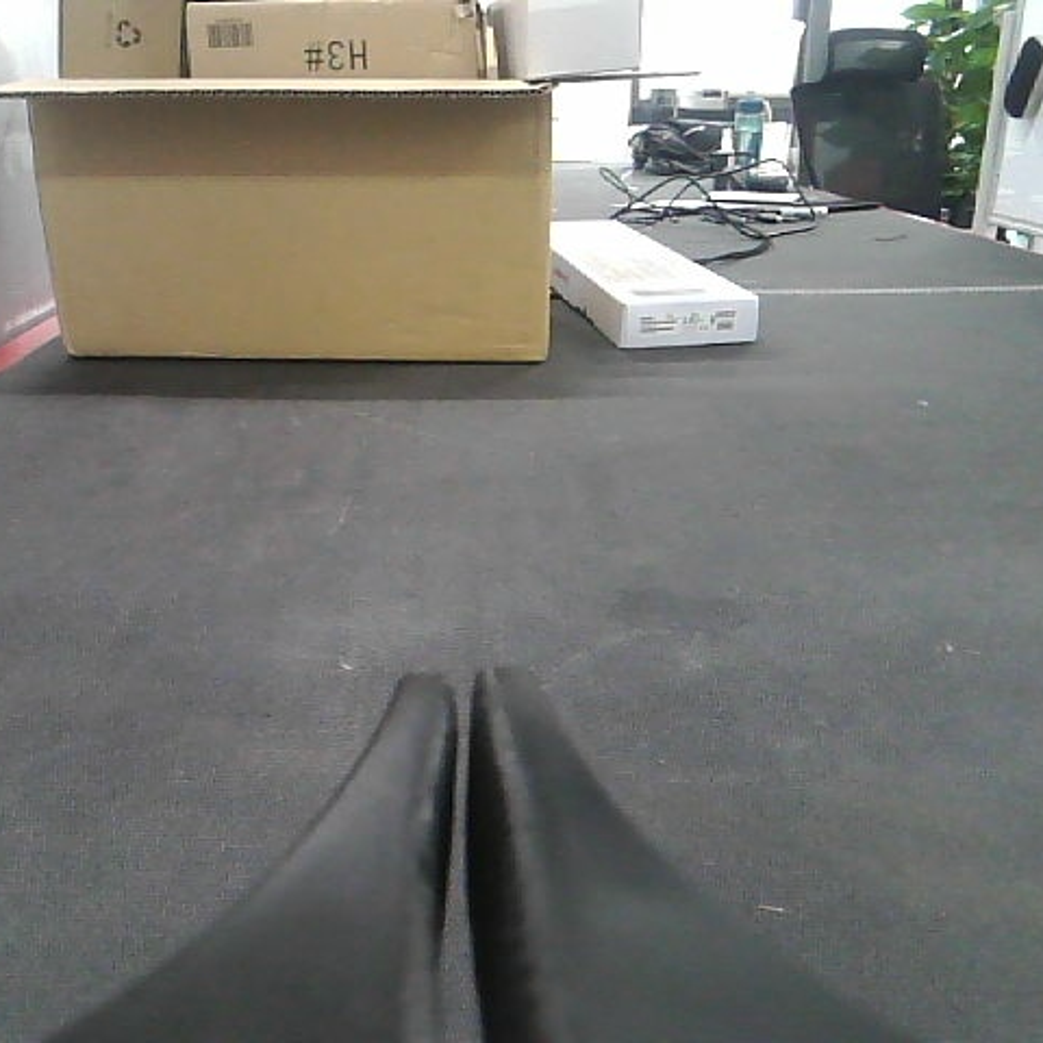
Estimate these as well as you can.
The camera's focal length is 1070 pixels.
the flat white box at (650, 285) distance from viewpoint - 108.8cm.
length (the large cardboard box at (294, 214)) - 43.6cm.
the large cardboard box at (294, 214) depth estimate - 92.4cm.
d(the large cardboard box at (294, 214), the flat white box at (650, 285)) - 37.4cm.
